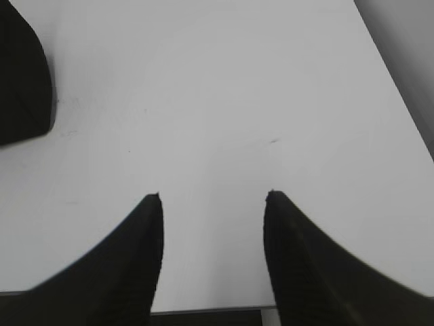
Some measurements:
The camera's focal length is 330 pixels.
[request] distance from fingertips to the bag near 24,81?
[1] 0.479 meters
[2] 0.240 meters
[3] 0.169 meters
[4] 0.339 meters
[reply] [4] 0.339 meters
